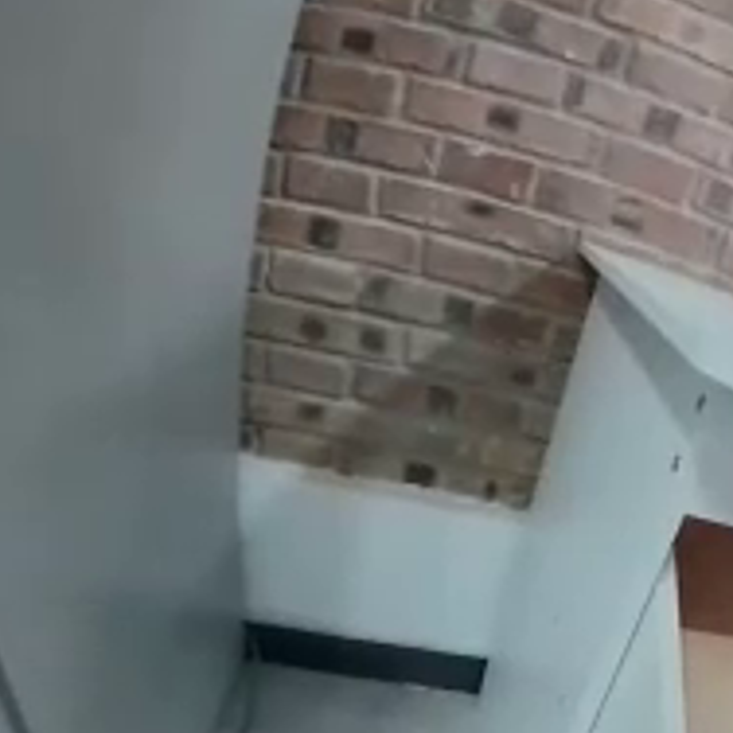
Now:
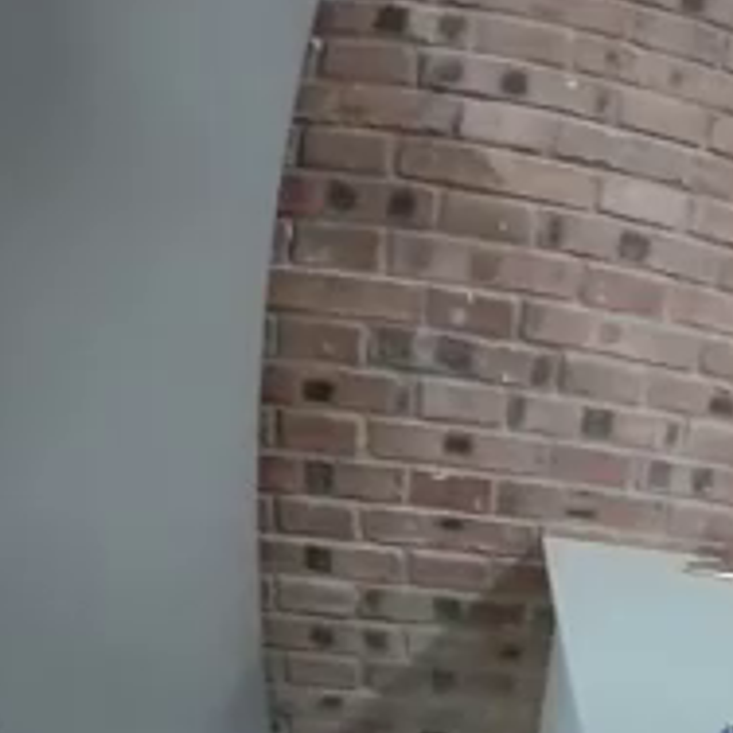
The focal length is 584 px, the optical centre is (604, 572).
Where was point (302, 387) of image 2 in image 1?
[341, 35]
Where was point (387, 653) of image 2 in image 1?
[384, 357]
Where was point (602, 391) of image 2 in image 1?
[672, 91]
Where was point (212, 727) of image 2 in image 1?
[173, 358]
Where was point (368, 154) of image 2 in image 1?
out of view
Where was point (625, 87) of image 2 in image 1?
out of view
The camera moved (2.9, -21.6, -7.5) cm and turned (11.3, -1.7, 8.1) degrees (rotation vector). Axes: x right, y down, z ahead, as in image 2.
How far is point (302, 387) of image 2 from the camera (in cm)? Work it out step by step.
In image 1: (341, 35)
Lens distortion: too large to triangulate
Depth by eye ≈ 68.1 cm
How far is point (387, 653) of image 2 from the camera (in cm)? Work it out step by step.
In image 1: (384, 357)
Lens distortion: too large to triangulate
Depth by eye ≈ 84.4 cm
